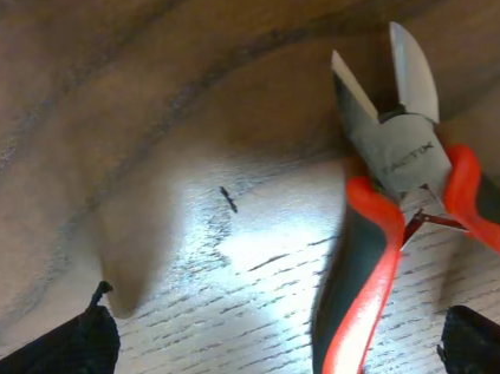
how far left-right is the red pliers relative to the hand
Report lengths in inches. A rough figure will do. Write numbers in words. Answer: right by one inch
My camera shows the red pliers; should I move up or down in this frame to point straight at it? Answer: up
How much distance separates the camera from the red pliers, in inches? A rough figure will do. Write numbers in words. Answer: three inches
